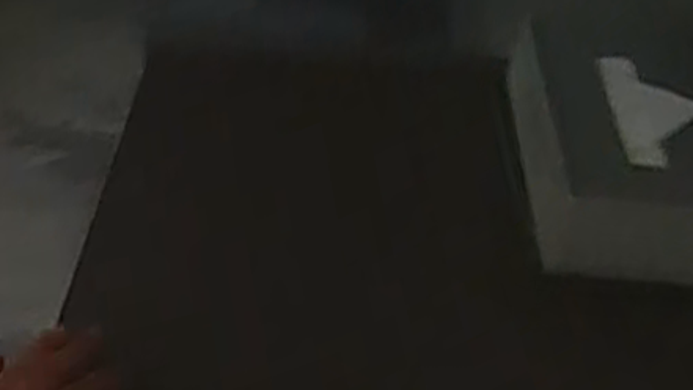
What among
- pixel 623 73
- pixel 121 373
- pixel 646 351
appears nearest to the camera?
pixel 121 373

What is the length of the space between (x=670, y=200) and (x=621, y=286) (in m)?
0.061

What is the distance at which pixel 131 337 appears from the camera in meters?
0.506

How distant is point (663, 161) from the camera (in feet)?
2.150

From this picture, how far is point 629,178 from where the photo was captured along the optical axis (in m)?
0.652

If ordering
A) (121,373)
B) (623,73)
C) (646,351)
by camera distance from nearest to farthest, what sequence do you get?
(121,373), (646,351), (623,73)

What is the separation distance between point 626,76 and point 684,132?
6.8 centimetres

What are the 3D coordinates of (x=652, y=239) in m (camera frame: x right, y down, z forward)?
(0.188, 0.028, 0.644)

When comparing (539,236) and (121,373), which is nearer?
(121,373)

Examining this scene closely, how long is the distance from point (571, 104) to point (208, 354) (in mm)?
313

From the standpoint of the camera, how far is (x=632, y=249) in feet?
2.117

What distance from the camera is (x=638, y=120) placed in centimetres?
67.0

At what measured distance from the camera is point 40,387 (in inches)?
19.95

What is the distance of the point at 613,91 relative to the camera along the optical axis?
0.698 m

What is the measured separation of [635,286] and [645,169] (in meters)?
0.074

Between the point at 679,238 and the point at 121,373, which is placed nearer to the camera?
the point at 121,373

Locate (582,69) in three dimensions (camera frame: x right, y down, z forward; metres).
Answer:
(0.159, -0.084, 0.714)

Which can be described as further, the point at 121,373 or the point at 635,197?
the point at 635,197

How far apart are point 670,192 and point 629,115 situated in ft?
0.197

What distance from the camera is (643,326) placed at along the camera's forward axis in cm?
63.6

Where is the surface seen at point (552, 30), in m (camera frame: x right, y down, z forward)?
(0.142, -0.114, 0.730)

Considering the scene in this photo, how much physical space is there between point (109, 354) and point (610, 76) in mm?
394

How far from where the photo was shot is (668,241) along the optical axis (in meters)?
0.644
